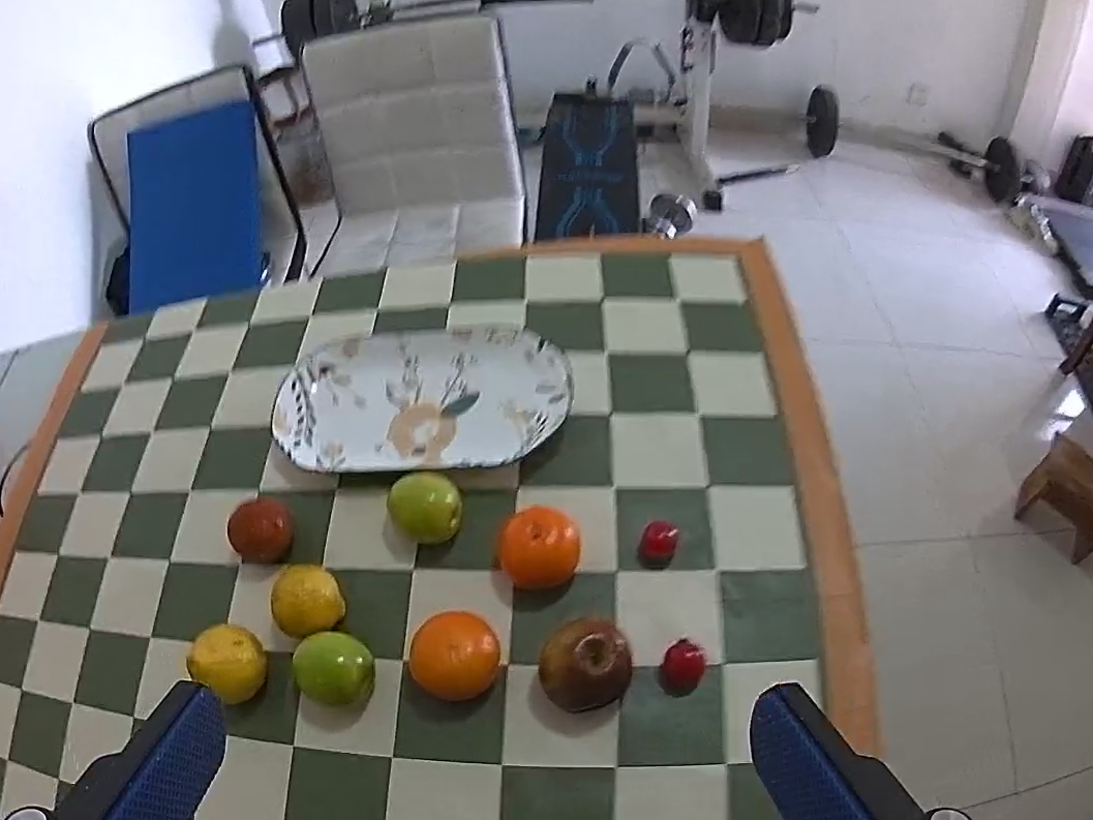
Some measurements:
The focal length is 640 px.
Prompt: Moving the lemon @ (229, 659) toward the brown pear-like fruit @ (584, 668): is that a move to the left or to the right in this view?
1. left
2. right
Response: 2

Prompt: To bring the lemon @ (229, 659) to the larger orange @ (452, 649), is the motion to the right or to the left in the image?
1. left
2. right
Response: 2

Prompt: With the gripper fingers opening to 100 mm, is the brown pear-like fruit @ (584, 668) too wide to fit between them?
1. No
2. Yes
Response: 1

